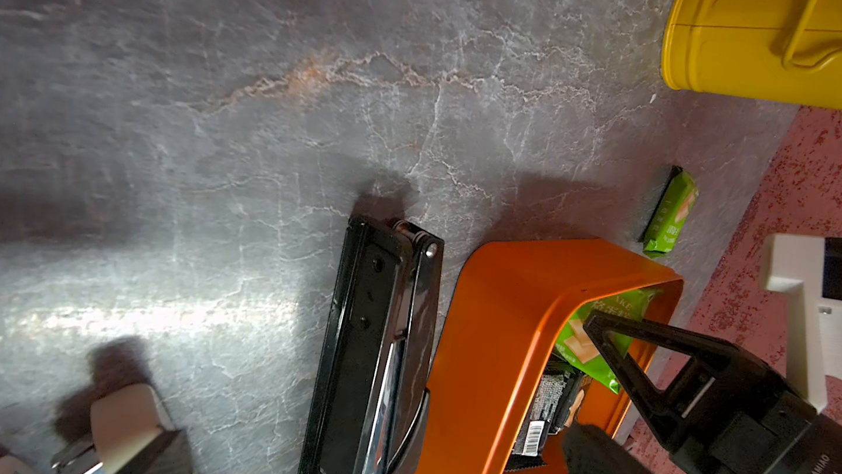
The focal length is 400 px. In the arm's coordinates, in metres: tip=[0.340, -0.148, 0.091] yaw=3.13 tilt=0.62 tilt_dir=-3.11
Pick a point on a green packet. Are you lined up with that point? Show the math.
Green packet: pixel (631, 305)
Going straight down, the gripper lands at: (261, 286)
Error right in the picture ≈ 0.239 m
Error up in the picture ≈ -0.082 m
Picture right, in the arm's axes = (cos(yaw), sin(yaw)) = (cos(3.13), sin(3.13)) = (-1.000, 0.012)
Picture up, in the arm's axes = (-sin(yaw), cos(yaw)) = (-0.012, -1.000)
Move = error right × picture right + error up × picture up = 0.239 × (-1.000, 0.012) + (-0.082) × (-0.012, -1.000) = (-0.238, 0.085) m
New position = tip + move = (0.340, -0.148) + (-0.238, 0.085) = (0.102, -0.063) m
Distance to move = √((-0.238)² + 0.085²) = 0.253 m
Lined up (within 0.02 m)? 0.253 ≥ 0.02, so no
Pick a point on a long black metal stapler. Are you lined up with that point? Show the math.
Long black metal stapler: pixel (366, 429)
Going straight down, the gripper lands at: (261, 286)
Error right in the picture ≈ 0.026 m
Error up in the picture ≈ -0.061 m
Picture right, in the arm's axes = (cos(yaw), sin(yaw)) = (cos(3.13), sin(3.13)) = (-1.000, 0.012)
Picture up, in the arm's axes = (-sin(yaw), cos(yaw)) = (-0.012, -1.000)
Move = error right × picture right + error up × picture up = 0.026 × (-1.000, 0.012) + (-0.061) × (-0.012, -1.000) = (-0.025, 0.061) m
New position = tip + move = (0.340, -0.148) + (-0.025, 0.061) = (0.315, -0.087) m
Distance to move = √((-0.025)² + 0.061²) = 0.066 m
Lined up (within 0.02 m)? 0.066 ≥ 0.02, so no
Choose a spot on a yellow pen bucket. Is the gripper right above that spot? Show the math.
Yellow pen bucket: pixel (807, 16)
Going straight down, the gripper lands at: (261, 286)
Error right in the picture ≈ 0.277 m
Error up in the picture ≈ 0.088 m
Picture right, in the arm's axes = (cos(yaw), sin(yaw)) = (cos(3.13), sin(3.13)) = (-1.000, 0.012)
Picture up, in the arm's axes = (-sin(yaw), cos(yaw)) = (-0.012, -1.000)
Move = error right × picture right + error up × picture up = 0.277 × (-1.000, 0.012) + 0.088 × (-0.012, -1.000) = (-0.278, -0.085) m
New position = tip + move = (0.340, -0.148) + (-0.278, -0.085) = (0.062, -0.233) m
Distance to move = √((-0.278)² + (-0.085)²) = 0.291 m
Lined up (within 0.02 m)? 0.291 ≥ 0.02, so no
